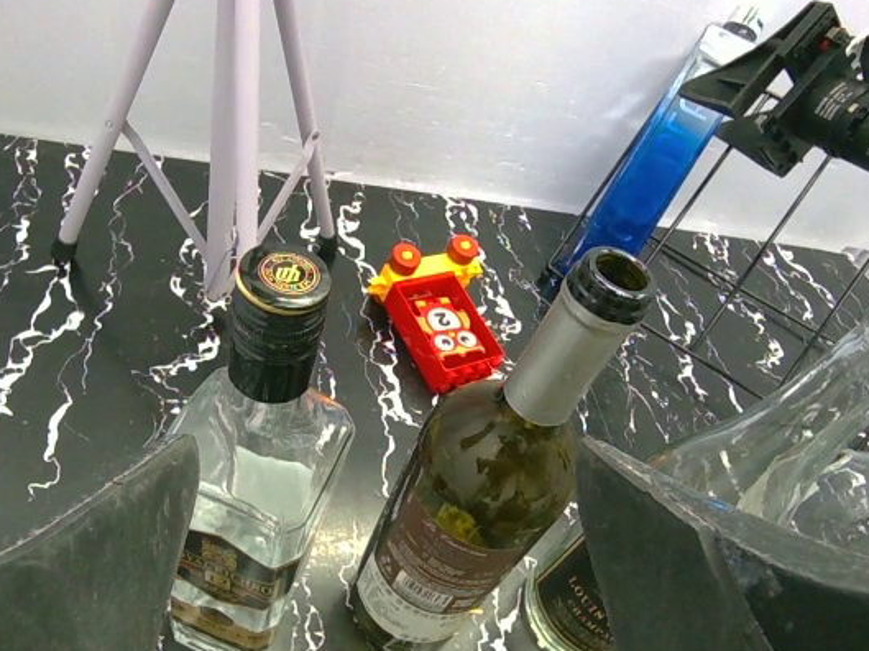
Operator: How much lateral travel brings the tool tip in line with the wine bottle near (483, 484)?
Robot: 39 mm right
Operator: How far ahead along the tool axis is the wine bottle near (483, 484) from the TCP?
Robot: ~55 mm
